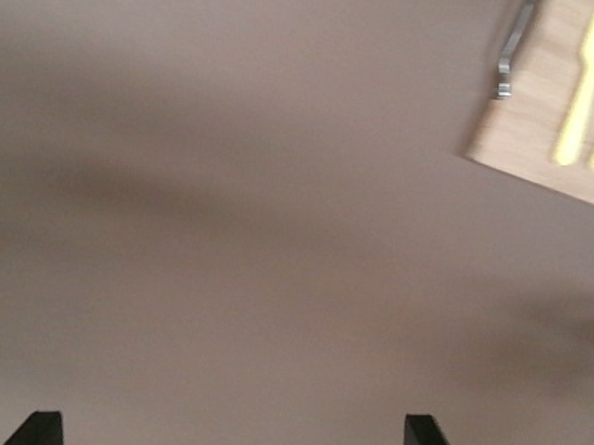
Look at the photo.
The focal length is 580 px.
**Range to point x=377, y=362 in mm? Return JSON.**
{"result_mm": 638}

**distance camera point x=500, y=100
Report lengths in mm. Return JSON.**
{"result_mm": 539}

**Check the photo: how much farther is point x=215, y=122 than point x=55, y=433 in mm? Return JSON.**
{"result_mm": 332}

**whether point x=295, y=375 is farther from the viewer than point x=302, y=157
Return JSON.**
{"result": true}

**How far is point x=313, y=380 from where the picture was taken in mm? Return JSON.**
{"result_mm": 623}

